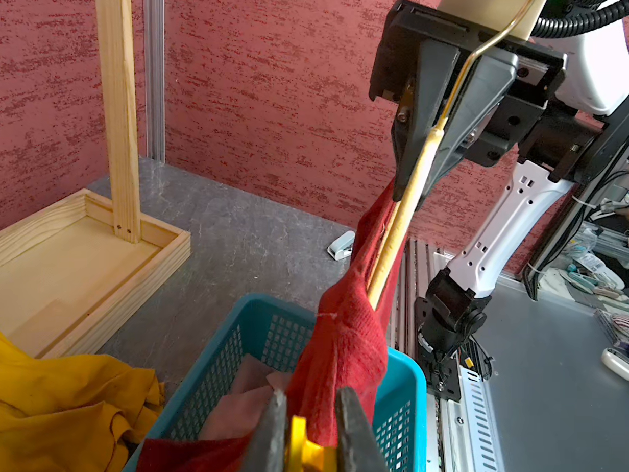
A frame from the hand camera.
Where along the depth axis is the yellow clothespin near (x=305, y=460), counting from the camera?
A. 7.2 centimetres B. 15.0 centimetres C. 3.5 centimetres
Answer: A. 7.2 centimetres
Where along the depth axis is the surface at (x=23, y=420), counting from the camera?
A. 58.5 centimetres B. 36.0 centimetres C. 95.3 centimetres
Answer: B. 36.0 centimetres
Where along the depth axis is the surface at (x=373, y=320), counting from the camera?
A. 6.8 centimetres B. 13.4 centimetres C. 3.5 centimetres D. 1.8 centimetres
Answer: B. 13.4 centimetres
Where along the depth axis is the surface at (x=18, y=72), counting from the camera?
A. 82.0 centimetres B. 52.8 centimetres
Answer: B. 52.8 centimetres
